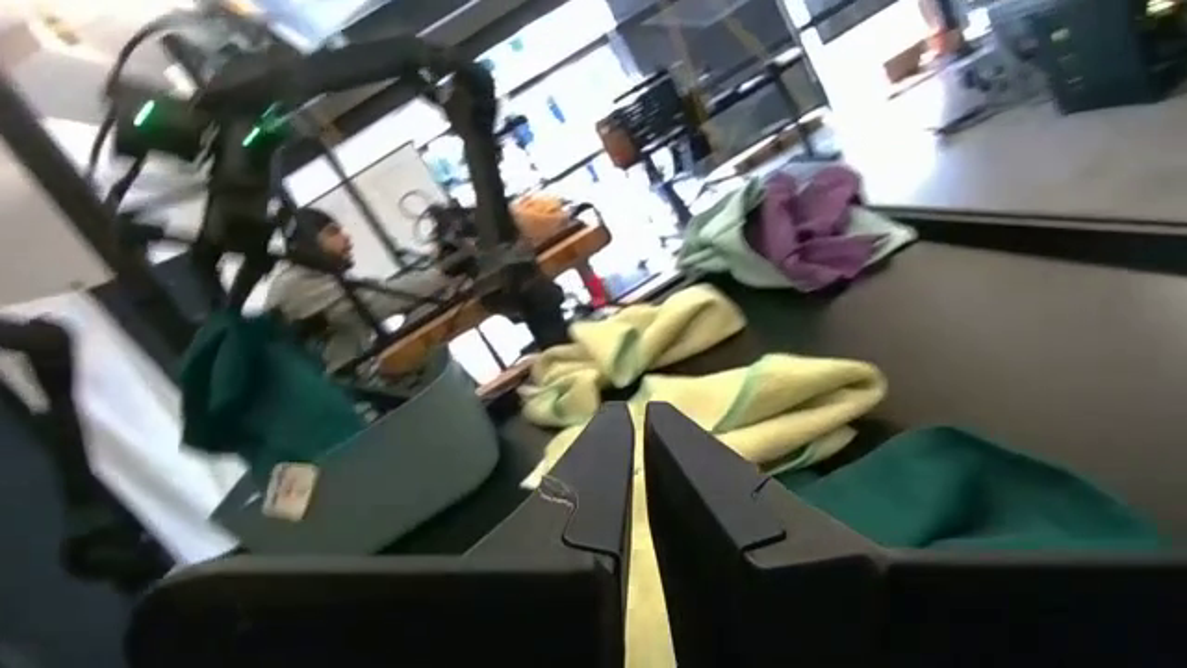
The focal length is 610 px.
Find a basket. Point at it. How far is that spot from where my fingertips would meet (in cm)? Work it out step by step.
Where the fingertips would meet: pixel (649, 438), depth ~ 10.9 cm
Basket: pixel (371, 487), depth ~ 57.0 cm
Ahead = object depth - fingertip depth = 57.0 - 10.9 = 46.1 cm
Right of the fingertips ~ -21.8 cm
Down from the fingertips ~ 12.5 cm
Total distance = sqrt(ahead**2 + right**2 + down**2) = sqrt(46.1**2 + (-21.8)**2 + 12.5**2) = 52.5 cm
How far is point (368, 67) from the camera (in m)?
0.66
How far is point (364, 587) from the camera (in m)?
0.03
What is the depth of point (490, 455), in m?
0.62
